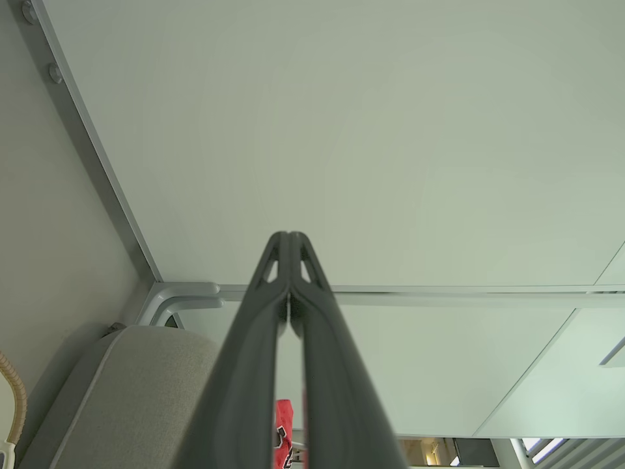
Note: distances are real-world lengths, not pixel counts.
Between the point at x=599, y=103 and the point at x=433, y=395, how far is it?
around 40.8 in
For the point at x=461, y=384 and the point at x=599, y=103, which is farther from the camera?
the point at x=461, y=384
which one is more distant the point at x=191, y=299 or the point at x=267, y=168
the point at x=191, y=299
